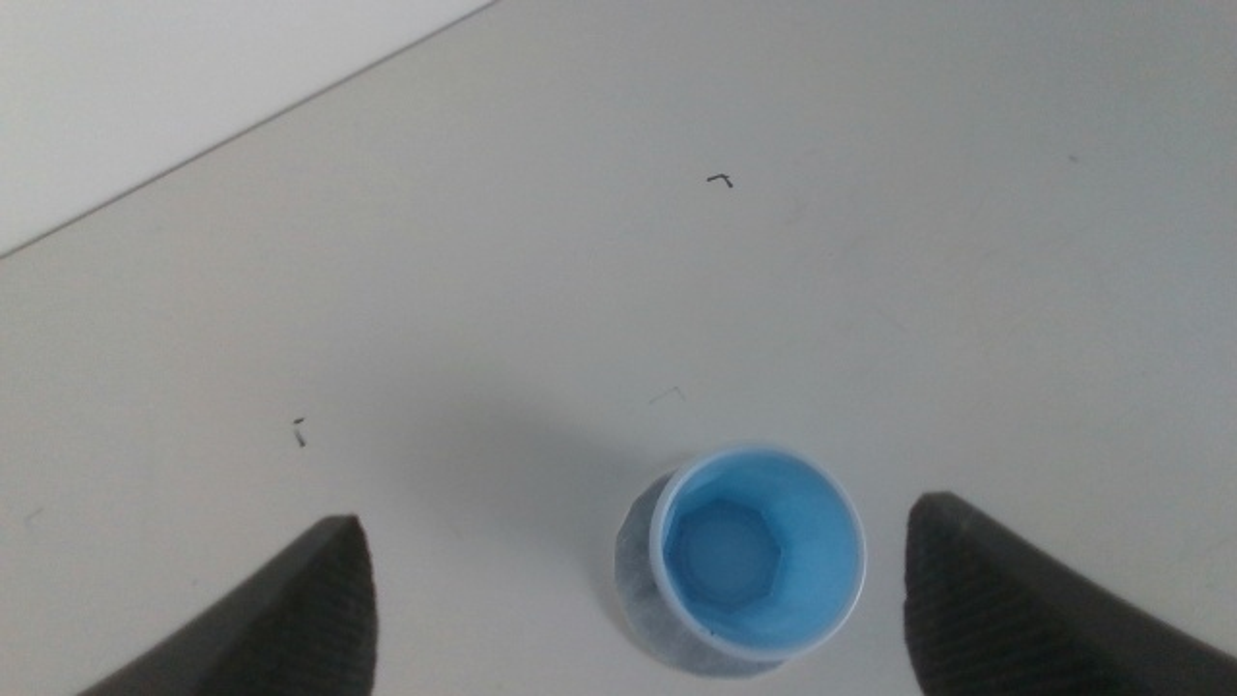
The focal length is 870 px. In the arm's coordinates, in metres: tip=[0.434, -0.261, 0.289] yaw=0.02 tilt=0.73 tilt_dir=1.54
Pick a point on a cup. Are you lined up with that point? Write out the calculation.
Cup: pixel (758, 557)
Going straight down, the gripper lands at: (619, 633)
Error right in the image ≈ 0.058 m
Error up in the image ≈ 0.027 m
Image right, in the arm's axes = (cos(yaw), sin(yaw)) = (cos(0.02), sin(0.02)) = (1.000, 0.020)
Image up, in the arm's axes = (-sin(yaw), cos(yaw)) = (-0.020, 1.000)
Move = error right × image right + error up × image up = 0.058 × (1.000, 0.020) + 0.027 × (-0.020, 1.000) = (0.057, 0.028) m
Goal = tip + move = (0.434, -0.261) + (0.057, 0.028) = (0.491, -0.233) m
Distance to move = √(0.057² + 0.028²) = 0.064 m
Lined up (within 0.02 m)? 0.064 ≥ 0.02, so no
